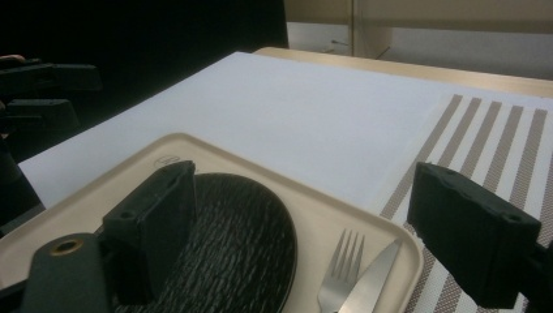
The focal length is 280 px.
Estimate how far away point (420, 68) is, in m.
0.492
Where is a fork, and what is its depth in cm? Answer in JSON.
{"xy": [341, 266], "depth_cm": 23.1}
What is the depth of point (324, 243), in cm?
25.3
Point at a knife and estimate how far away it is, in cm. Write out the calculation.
Position in the image: (369, 278)
Edges: (363, 272), (383, 285)
Size in the image = sqrt((383 - 363)^2 + (285 - 272)^2) = 24 px
Actual size: about 1.7 cm
Depth = focal length * actual size / size in the image = 280 * 1.7 / 24 = 19.8 cm
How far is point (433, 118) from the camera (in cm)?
36.8
